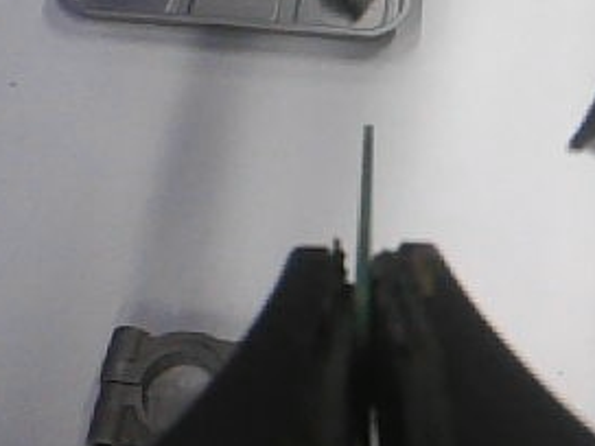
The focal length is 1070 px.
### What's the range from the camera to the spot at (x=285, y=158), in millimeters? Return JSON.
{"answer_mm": 404}

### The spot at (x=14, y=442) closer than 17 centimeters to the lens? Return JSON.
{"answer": false}

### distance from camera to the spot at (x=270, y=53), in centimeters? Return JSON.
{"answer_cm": 42.8}

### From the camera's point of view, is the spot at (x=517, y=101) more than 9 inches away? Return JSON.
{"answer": true}

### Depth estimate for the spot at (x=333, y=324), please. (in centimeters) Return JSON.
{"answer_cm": 10.9}

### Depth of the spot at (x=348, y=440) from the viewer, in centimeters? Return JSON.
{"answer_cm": 10.3}

